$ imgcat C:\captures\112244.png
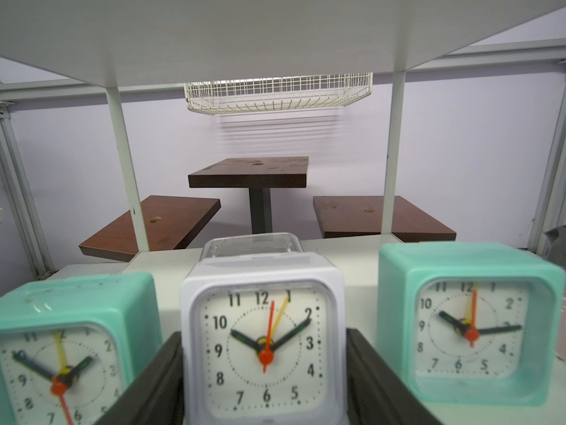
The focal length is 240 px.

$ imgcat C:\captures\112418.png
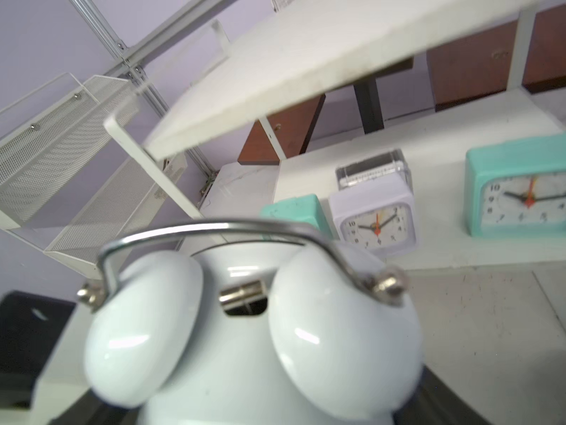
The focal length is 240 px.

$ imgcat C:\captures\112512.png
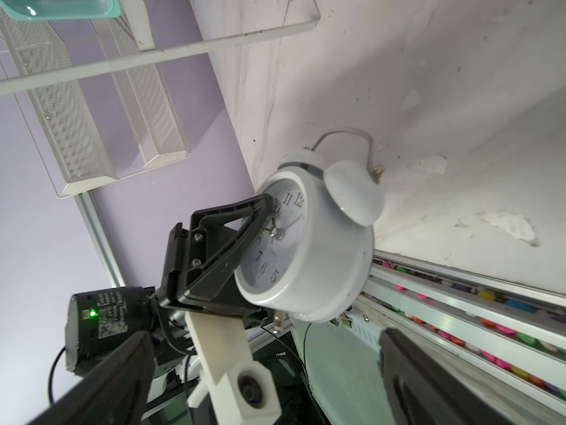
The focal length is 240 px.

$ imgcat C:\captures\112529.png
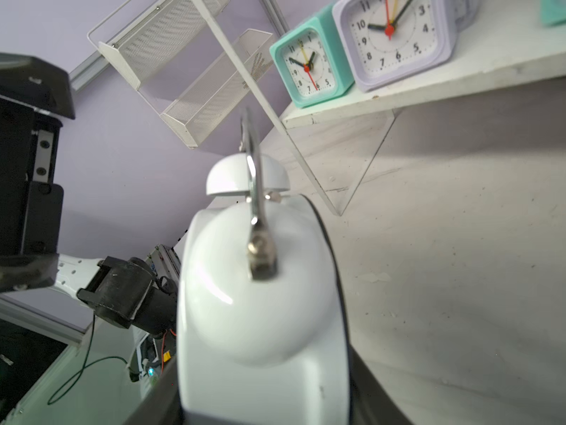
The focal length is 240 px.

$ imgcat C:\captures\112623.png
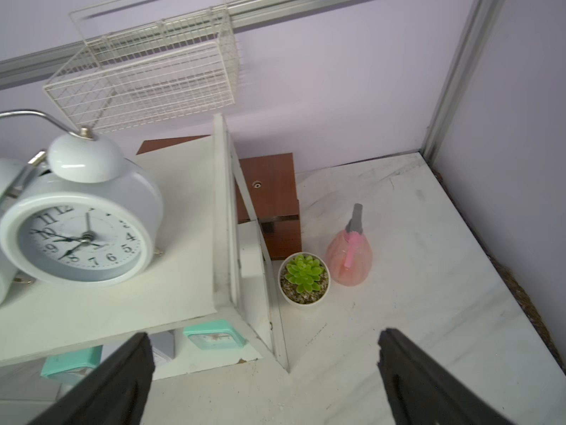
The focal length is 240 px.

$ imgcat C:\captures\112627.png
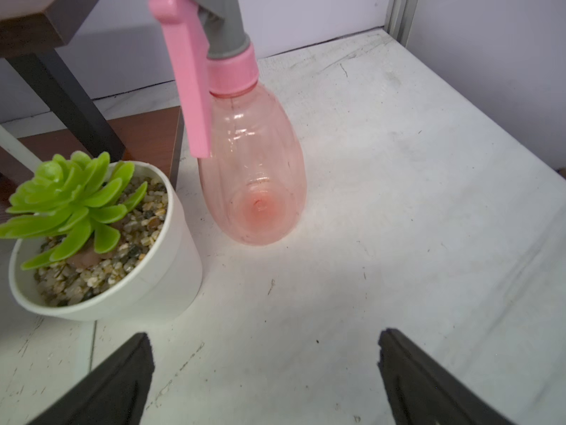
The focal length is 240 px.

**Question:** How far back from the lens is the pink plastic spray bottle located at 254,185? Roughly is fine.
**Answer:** About 6 inches.

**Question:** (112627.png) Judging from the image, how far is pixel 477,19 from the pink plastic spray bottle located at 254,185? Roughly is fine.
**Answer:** About 14 inches.

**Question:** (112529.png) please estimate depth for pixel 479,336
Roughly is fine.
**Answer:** About 8 inches.

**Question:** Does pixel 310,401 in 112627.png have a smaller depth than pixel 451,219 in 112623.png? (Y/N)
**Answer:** Y.

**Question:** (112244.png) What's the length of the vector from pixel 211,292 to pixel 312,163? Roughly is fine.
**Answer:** About 19 inches.

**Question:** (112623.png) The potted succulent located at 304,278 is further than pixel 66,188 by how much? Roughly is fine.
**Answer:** About 11 inches.

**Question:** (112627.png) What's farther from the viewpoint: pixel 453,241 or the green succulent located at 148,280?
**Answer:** Pixel 453,241.

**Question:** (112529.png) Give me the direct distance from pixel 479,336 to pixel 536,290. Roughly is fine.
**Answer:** About 2 inches.

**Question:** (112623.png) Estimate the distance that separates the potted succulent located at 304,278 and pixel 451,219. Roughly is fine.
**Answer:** About 15 inches.

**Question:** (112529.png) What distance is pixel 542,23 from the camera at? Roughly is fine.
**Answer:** About 5 inches.

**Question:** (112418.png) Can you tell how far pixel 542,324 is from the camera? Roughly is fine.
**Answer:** About 11 inches.

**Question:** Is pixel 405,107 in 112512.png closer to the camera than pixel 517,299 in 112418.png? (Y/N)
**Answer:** Y.

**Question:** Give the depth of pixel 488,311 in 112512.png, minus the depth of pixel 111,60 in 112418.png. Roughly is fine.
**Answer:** -15 inches.

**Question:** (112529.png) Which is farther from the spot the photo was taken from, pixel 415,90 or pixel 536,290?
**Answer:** Pixel 536,290.

